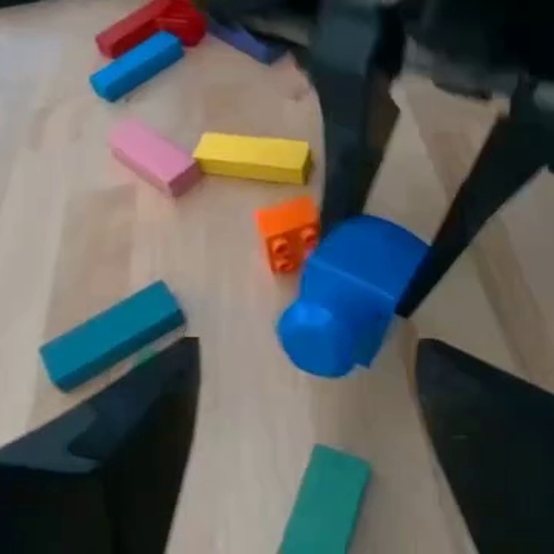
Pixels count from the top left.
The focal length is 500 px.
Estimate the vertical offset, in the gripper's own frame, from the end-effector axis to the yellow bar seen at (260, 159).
Up 2.1 cm

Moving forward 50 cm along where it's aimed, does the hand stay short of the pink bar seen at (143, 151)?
No

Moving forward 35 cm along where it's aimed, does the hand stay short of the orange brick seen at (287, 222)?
No

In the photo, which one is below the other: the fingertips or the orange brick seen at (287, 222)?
The fingertips

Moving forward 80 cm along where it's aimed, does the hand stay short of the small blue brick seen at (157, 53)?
No

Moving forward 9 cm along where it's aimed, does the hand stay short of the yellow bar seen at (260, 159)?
Yes

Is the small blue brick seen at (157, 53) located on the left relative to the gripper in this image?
Yes

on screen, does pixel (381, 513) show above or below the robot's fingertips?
Below

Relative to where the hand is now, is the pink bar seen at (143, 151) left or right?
Left

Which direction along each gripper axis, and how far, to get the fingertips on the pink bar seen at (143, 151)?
Left 8.9 cm; up 2.4 cm; forward 23.8 cm

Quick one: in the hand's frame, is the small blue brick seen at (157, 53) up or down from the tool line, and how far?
Up 9.1 cm

